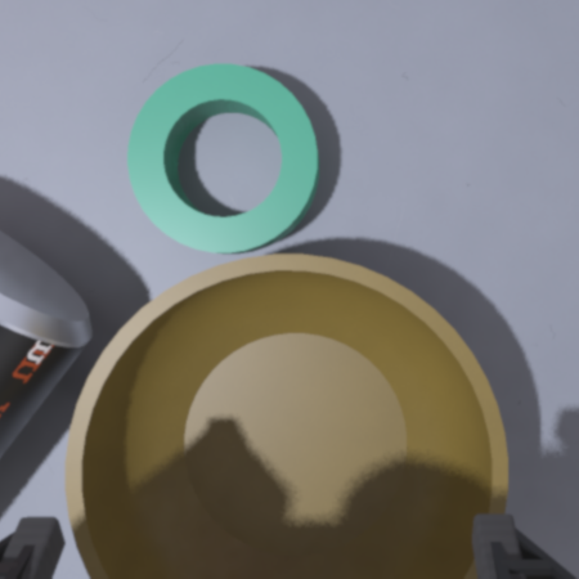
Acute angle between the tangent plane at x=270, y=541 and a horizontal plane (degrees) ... 0 deg
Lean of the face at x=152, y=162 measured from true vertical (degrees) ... 90 deg
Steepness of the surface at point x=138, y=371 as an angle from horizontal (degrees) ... 66 deg
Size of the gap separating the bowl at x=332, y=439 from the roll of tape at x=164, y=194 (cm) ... 0.8 cm
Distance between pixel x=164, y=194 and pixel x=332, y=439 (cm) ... 8.3 cm
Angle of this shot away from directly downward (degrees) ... 4 deg
